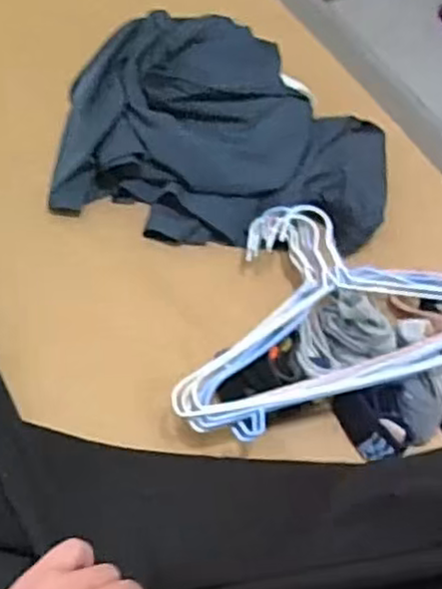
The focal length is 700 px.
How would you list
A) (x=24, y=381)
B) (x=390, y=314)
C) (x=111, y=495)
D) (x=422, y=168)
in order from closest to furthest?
(x=111, y=495) → (x=24, y=381) → (x=390, y=314) → (x=422, y=168)

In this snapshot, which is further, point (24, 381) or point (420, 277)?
point (420, 277)

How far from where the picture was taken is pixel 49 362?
2.362 ft

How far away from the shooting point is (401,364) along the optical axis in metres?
0.724

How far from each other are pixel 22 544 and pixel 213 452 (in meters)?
0.202

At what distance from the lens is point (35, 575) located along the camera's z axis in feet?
1.504

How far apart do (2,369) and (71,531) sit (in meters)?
0.196

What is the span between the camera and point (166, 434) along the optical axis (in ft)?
2.320

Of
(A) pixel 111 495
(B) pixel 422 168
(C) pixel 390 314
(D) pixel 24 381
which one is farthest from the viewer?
(B) pixel 422 168

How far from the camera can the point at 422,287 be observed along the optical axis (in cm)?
77.3

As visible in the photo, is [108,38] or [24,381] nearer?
[24,381]

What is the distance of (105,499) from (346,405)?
10.29 inches

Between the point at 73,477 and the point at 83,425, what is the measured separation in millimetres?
65

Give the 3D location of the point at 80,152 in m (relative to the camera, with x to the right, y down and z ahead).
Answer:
(-0.170, -0.170, 0.844)

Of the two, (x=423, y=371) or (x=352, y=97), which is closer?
(x=423, y=371)

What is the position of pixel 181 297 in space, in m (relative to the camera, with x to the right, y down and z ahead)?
(-0.046, 0.004, 0.801)

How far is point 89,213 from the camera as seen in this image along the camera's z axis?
2.757 feet

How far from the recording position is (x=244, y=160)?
843 millimetres

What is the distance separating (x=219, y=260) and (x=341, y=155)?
196 mm

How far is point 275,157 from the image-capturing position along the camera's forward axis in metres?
0.842

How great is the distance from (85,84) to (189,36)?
0.474 ft

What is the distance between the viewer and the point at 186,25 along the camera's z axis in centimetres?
89.6

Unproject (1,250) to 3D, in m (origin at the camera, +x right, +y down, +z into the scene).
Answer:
(-0.251, -0.050, 0.792)
